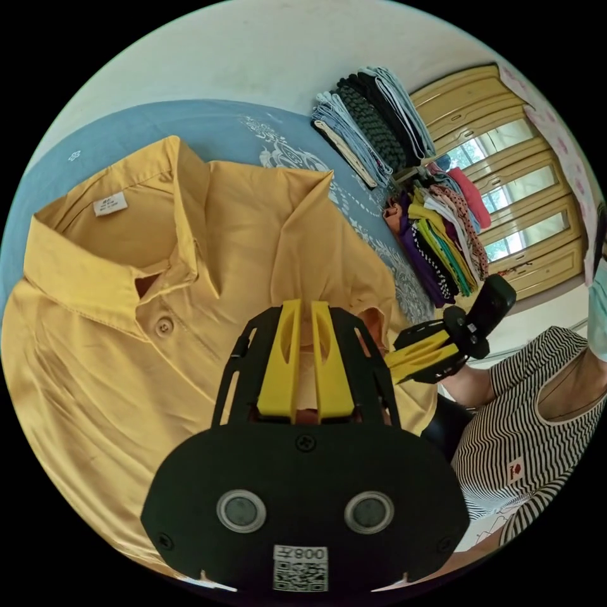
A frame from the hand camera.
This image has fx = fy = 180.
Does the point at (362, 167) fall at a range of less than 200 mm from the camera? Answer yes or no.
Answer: no
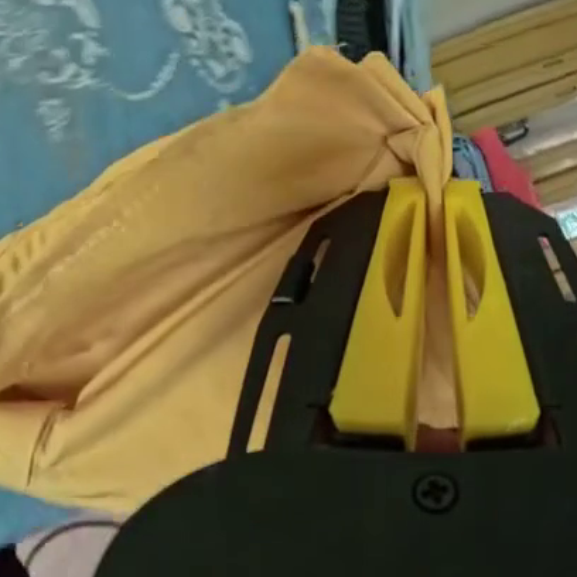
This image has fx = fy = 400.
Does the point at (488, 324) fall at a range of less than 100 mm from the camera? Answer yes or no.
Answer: yes
